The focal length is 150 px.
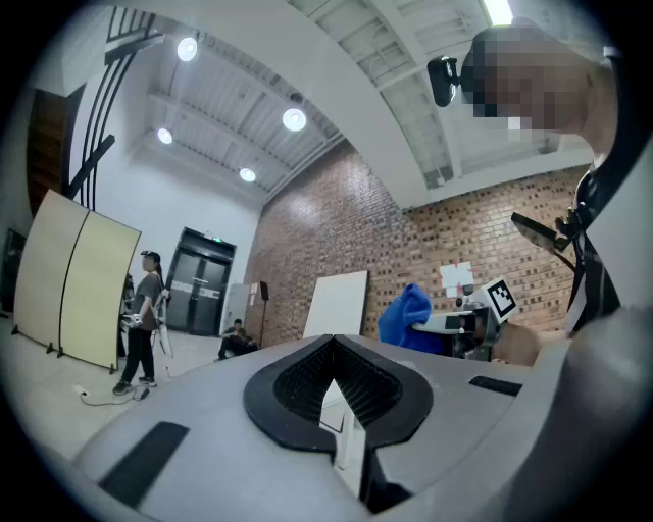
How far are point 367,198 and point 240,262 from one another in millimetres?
4915

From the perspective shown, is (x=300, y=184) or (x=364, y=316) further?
(x=300, y=184)

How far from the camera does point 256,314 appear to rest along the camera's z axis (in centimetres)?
365.1

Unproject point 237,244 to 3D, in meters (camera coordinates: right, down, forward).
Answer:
(-3.456, -0.591, 5.162)

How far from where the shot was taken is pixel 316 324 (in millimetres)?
2052

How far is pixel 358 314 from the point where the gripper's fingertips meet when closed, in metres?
1.739

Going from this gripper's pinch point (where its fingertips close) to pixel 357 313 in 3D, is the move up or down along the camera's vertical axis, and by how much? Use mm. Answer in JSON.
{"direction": "down", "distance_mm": 567}

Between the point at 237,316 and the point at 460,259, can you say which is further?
the point at 237,316

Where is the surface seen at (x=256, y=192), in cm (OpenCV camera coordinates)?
(-316.4, -288.9, 587.8)

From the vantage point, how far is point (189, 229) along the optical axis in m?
3.939

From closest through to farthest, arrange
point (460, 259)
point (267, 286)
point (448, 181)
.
1. point (460, 259)
2. point (448, 181)
3. point (267, 286)

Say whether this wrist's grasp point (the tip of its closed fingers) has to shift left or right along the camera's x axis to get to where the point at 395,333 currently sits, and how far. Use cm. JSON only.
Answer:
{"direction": "right", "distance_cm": 9.6}

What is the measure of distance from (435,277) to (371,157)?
1317mm

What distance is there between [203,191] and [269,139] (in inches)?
117.87

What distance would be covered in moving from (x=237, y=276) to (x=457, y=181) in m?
6.177

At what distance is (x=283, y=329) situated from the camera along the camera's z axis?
8.970ft

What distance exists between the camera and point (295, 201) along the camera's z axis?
4.106m

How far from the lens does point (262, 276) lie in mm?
3991

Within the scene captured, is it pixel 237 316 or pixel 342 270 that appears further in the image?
pixel 237 316

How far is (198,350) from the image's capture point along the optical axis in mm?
2624

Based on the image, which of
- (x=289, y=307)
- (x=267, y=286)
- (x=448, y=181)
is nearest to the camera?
(x=448, y=181)

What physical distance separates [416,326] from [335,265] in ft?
7.106

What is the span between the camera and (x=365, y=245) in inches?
82.53

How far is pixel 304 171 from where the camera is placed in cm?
445.9

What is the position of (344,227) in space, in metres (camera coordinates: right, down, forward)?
(0.212, -0.531, 2.493)

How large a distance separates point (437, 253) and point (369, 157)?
1169 mm

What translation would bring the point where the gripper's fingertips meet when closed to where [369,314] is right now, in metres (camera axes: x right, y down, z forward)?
(0.446, 0.590, 1.635)
